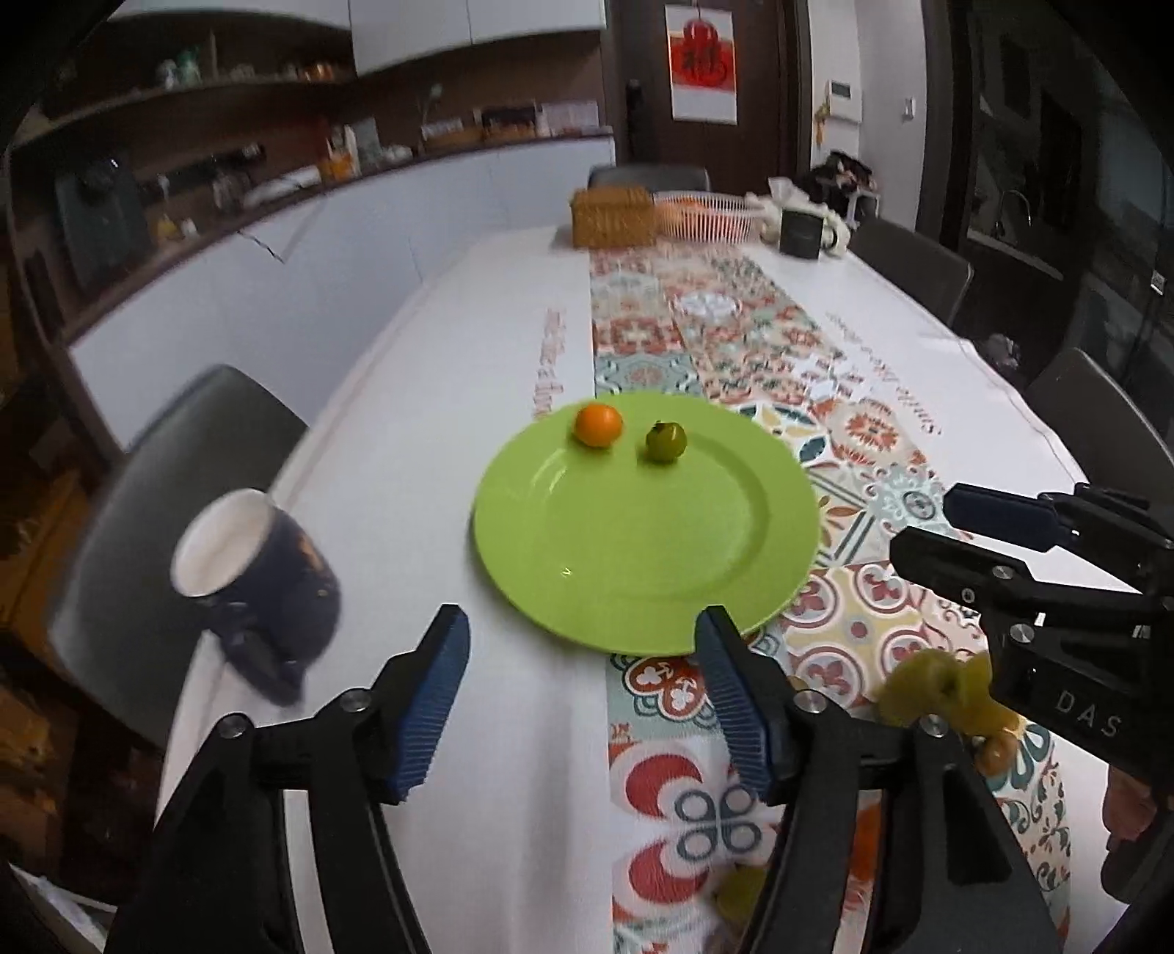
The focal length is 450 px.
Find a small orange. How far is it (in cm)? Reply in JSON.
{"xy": [596, 425], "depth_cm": 32.1}
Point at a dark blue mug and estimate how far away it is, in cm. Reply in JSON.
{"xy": [266, 588], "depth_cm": 18.7}
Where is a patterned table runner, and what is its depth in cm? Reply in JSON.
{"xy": [682, 319], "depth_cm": 50.3}
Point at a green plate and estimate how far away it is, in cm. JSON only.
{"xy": [609, 548], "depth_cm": 27.1}
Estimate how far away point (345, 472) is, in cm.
35.2
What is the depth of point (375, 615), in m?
0.253
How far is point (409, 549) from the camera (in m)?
0.288
